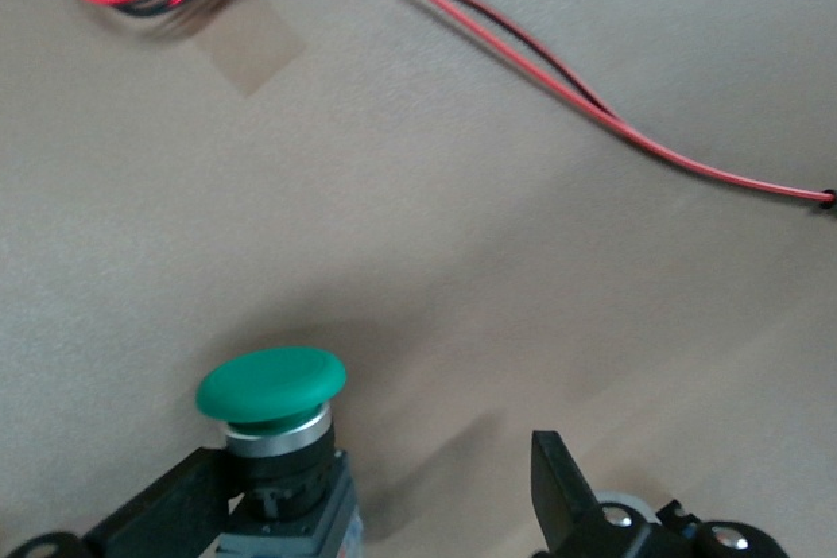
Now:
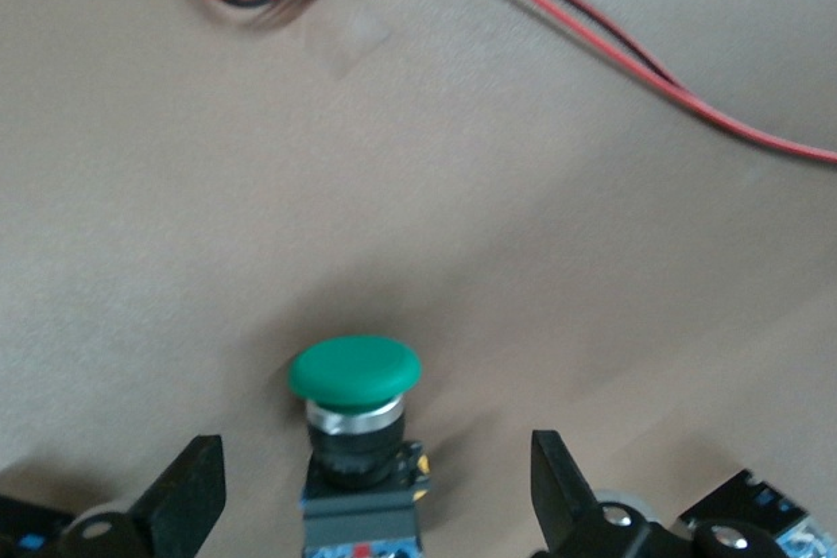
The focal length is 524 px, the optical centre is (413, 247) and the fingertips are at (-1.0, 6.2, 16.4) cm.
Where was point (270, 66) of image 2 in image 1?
[172, 79]
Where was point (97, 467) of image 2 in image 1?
out of view
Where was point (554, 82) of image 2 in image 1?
[479, 103]
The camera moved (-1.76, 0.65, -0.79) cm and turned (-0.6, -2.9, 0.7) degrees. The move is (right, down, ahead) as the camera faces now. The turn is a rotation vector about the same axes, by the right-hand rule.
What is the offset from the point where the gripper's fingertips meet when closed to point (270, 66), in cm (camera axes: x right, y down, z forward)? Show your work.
Same point in image 1: (172, 79)
Lens distortion: small
Without the rotation = (172, 79) rotated by (0.6, 2.9, -0.7) degrees = (201, 79)
Shift in x = 201 − 270 = -69 px
Pixels from centre = 201 − 413 = -212 px
Depth = (focal length × move right − pixels from centre × move ahead) ÷ shift = (524 × (-1.76) − (-212) × (-0.79)) ÷ (-69) = (-922.24 − 167.48) ÷ (-69) = -1089.72 ÷ (-69) = 15.8 cm
Right of the camera = (x − centre x) × depth ÷ focal length = (270 − 413) × 15.8 ÷ 524 = -4.3 cm
Down from the camera = (y − centre y) × depth ÷ focal length = (66 − 247) × 15.8 ÷ 524 = -5.5 cm
Offset = (right, down, depth) − fingertips = (-4.3, -5.5, 15.8) − (-1.0, 6.2, 16.4) = (-3.3, -11.7, -0.6) cm
Between the fingers? no
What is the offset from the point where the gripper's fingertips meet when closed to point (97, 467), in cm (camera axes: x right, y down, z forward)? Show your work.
Same point in image 1: out of view, so can't triangulate
Depth ≈ 16.9 cm
Right of the camera ≈ -10.3 cm
Down from the camera ≈ 7.2 cm
Offset = (right, down, depth) − fingertips = (-10.3, 7.2, 16.9) − (-1.0, 6.2, 16.4) = (-9.3, 1.0, 0.5) cm
Between the fingers? no
